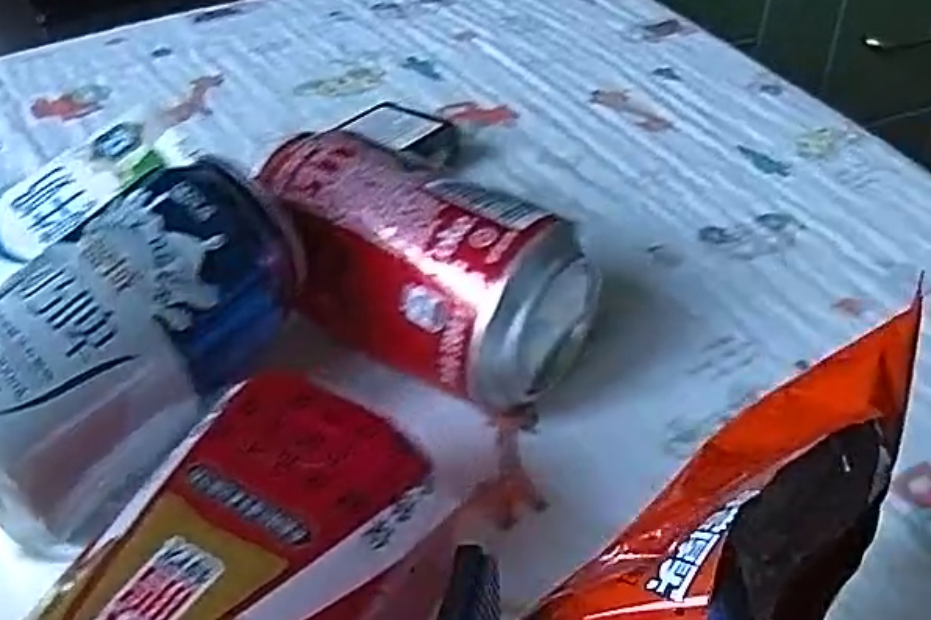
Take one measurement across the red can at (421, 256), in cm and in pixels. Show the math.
Real span ≈ 6.0 cm
Edge pixels: (379, 358), (455, 178)
Span in pixels = √((455 - 379)² + (358 - 178)²) = 195 px
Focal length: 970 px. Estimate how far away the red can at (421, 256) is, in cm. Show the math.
Depth = focal length × real span / span in pixels = 970 × 6.0 / 195 = 29.8 cm
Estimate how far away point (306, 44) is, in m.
0.51
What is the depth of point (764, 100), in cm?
51.8
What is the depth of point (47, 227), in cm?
28.3
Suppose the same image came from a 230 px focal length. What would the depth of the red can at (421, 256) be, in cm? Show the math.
Depth = focal length × real span / span in pixels = 230 × 6.0 / 195 = 7.1 cm
